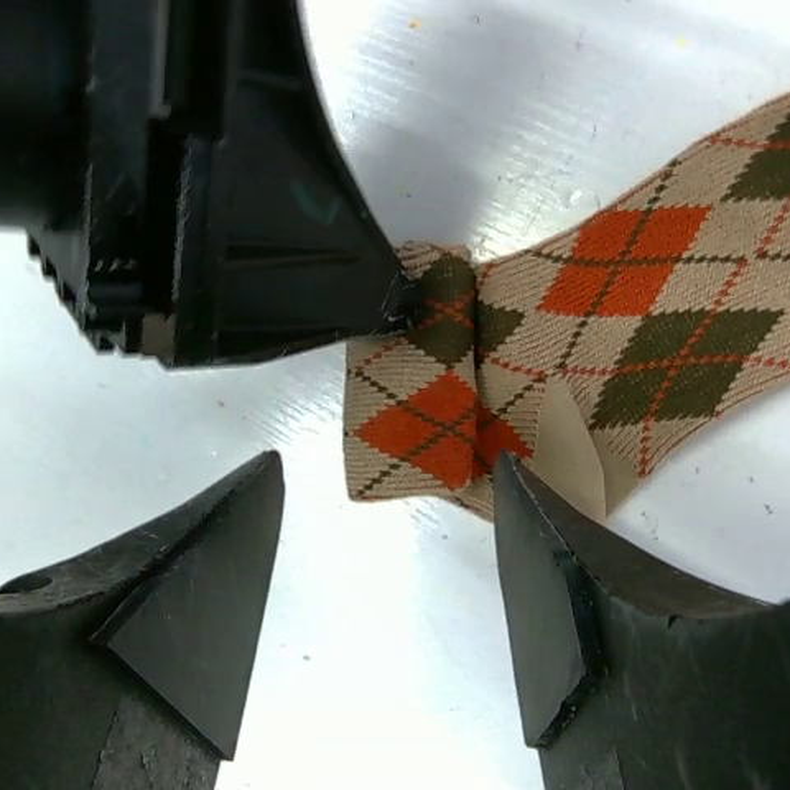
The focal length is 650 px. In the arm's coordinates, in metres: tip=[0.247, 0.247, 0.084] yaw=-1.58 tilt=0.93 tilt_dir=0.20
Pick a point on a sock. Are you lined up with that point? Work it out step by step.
Sock: pixel (576, 354)
Where the gripper would land if it went straight down: (443, 454)
Offset right in the image ~ 0.042 m
Offset up in the image ~ 0.031 m
Image right, in the arm's axes = (cos(yaw), sin(yaw)) = (cos(-1.58), sin(-1.58)) = (-0.009, -1.000)
Image up, in the arm's axes = (-sin(yaw), cos(yaw)) = (1.000, -0.009)
Move = offset right * image right + offset up * image up = 0.042 * (-0.009, -1.000) + 0.031 * (1.000, -0.009) = (0.031, -0.042) m
Goal = tip + move = (0.247, 0.247) + (0.031, -0.042) = (0.278, 0.205) m
Distance to move = sqrt(0.031**2 + (-0.042)**2) = 0.052 m
Lined up (within 0.02 m)? 0.052 >= 0.02, so no
